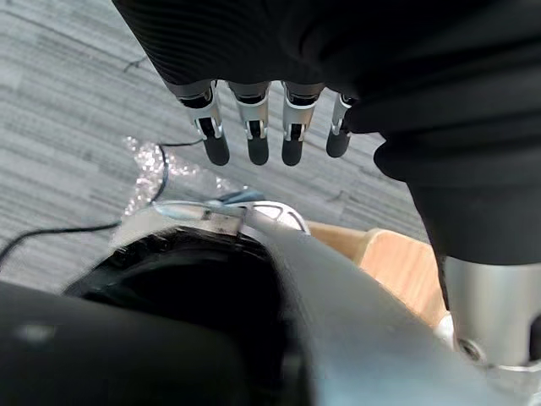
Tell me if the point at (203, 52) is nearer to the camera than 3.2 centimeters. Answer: No.
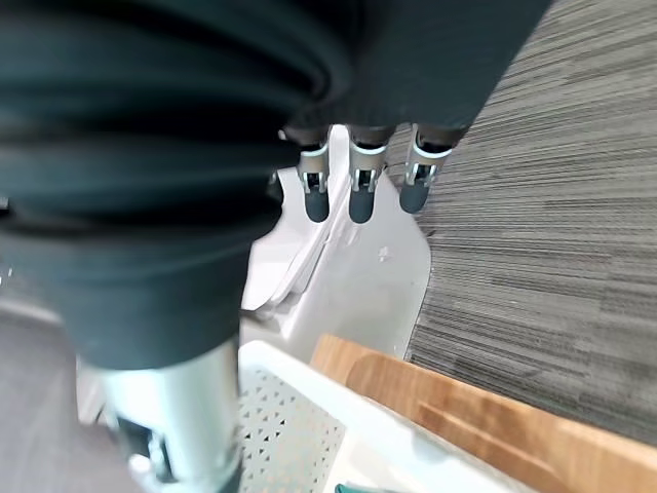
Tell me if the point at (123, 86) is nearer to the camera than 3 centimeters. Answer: No.
